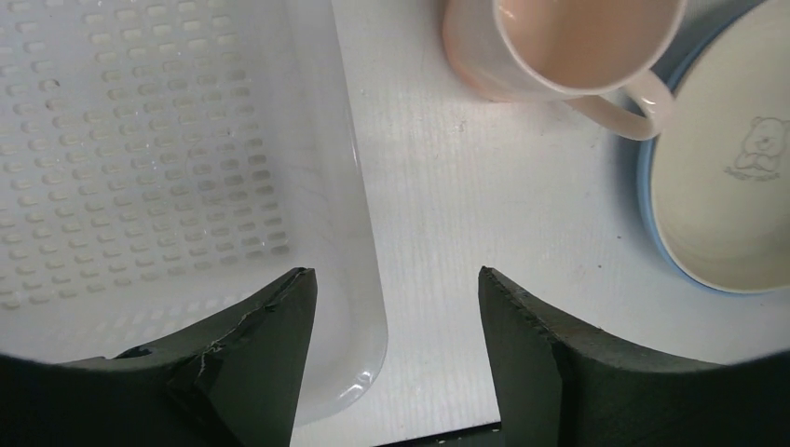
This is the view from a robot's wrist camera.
(1) Which side edge of the image is the translucent white perforated plastic tray @ 182,190 not close to, right or left? Answer in JSON.
Solution: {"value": "right"}
(2) Measuring the gap starting at the pink ceramic mug @ 536,50 and ending at the gripper, which direction would the ruler point, from the camera's view, left or right? Answer in JSON.
Solution: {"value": "left"}
